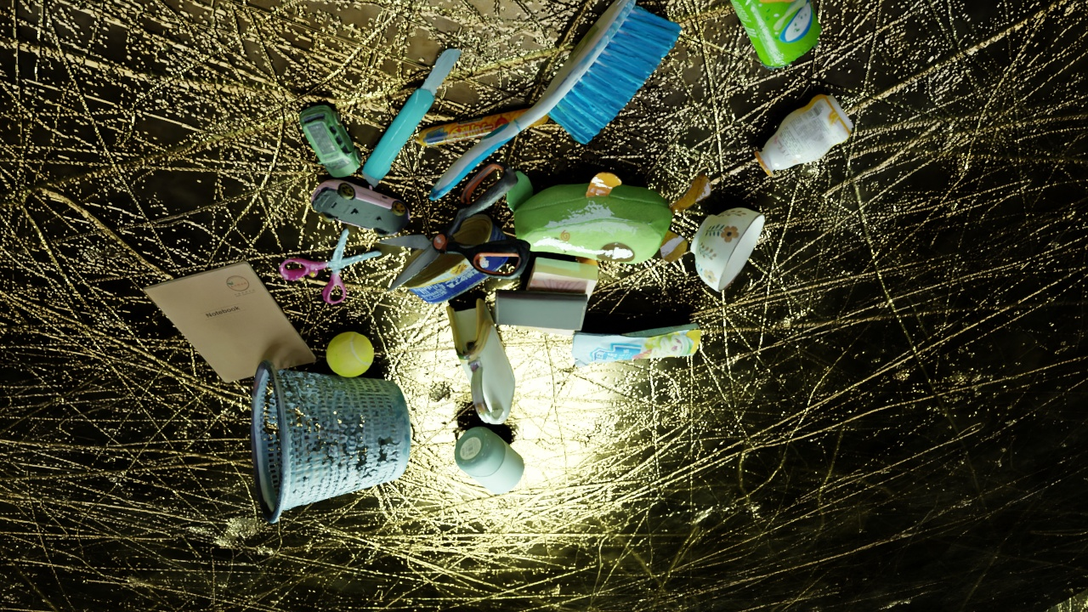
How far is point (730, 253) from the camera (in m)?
0.987
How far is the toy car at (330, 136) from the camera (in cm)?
88.1
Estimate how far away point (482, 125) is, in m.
0.881
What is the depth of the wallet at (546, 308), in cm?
105.2
